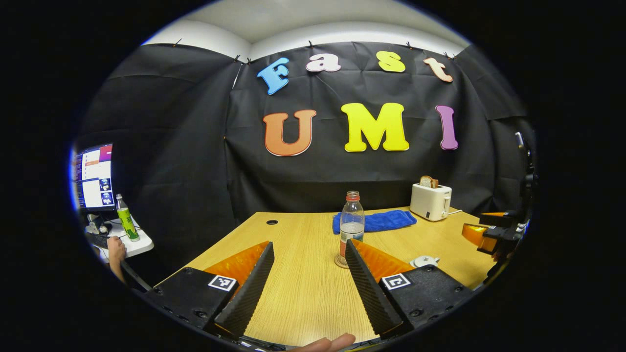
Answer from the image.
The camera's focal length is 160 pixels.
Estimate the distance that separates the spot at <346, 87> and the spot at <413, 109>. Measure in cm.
around 39.2 centimetres

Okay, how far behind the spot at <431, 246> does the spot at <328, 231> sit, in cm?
around 21.4 centimetres

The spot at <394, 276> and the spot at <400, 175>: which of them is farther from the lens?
the spot at <400, 175>

